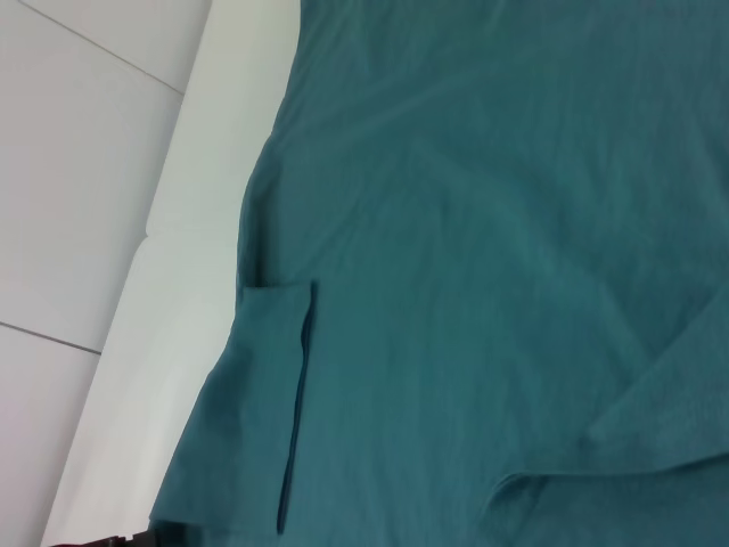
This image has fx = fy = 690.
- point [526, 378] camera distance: 13.8 inches
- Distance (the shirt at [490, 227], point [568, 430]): 5.4 inches
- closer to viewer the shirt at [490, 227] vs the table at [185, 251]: The shirt
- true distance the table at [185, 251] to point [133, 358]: 5.3 inches
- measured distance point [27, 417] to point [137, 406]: 7.5 inches
